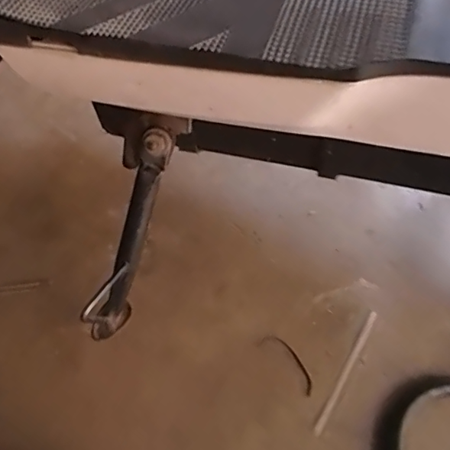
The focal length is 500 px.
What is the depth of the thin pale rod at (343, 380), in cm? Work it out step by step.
Edges: (375, 311), (315, 435)
Physical size ≈ 14.7 cm
Size in pixels = √((375 − 315)² + (435 − 311)²) = 138 px
Distance = focal length × physical size / size in pixels = 500 × 14.7 / 138 = 53.3 cm
